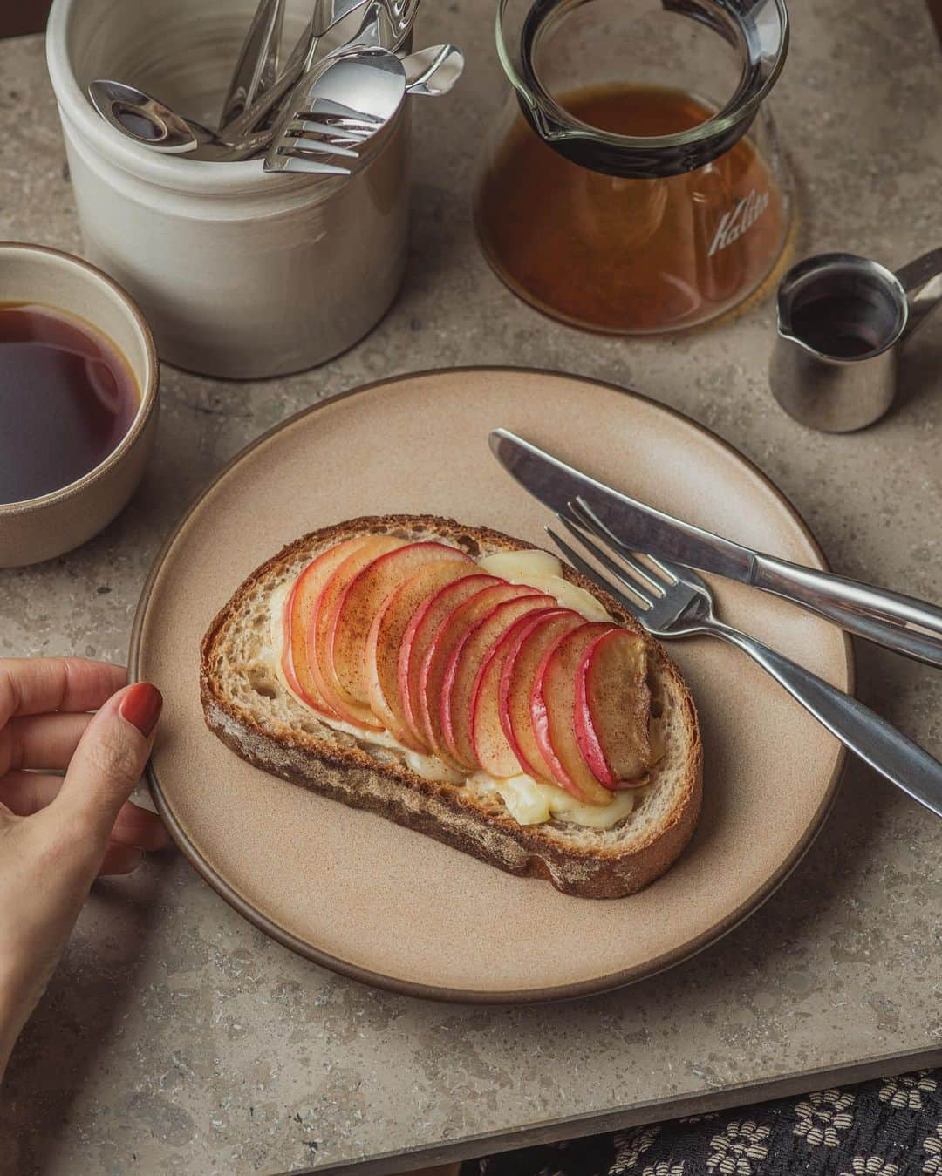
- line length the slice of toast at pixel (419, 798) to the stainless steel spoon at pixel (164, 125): 25 centimetres
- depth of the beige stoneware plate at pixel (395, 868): 70 centimetres
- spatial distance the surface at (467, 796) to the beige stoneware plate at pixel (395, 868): 4 centimetres
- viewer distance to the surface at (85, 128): 71 centimetres
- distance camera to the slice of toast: 69 centimetres
